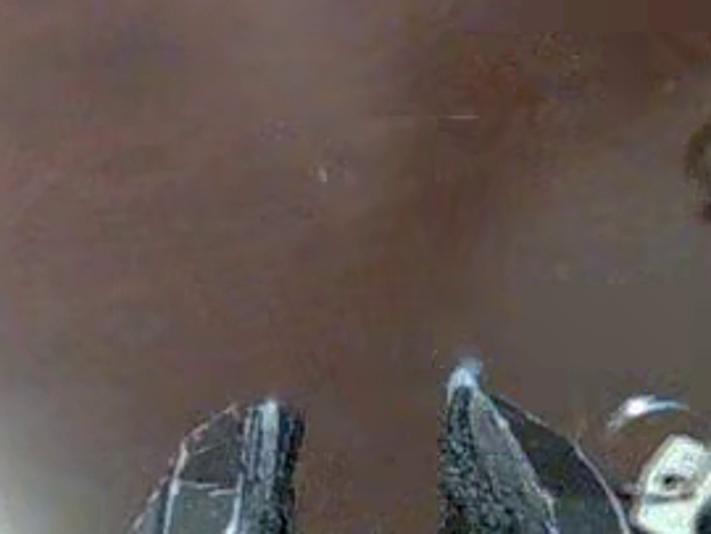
<question>What's the camera's distance to the spot at pixel <90, 303>?</question>
<answer>0.210m</answer>
<question>How far does the camera sit from the spot at pixel <219, 309>?</question>
<answer>0.215m</answer>
<question>Depth to the spot at pixel <25, 340>, please.</question>
<answer>0.201m</answer>
<question>Quick one: the spot at pixel <246, 303> nearer the lens than the spot at pixel <169, 485>? True or false?</question>
<answer>False</answer>
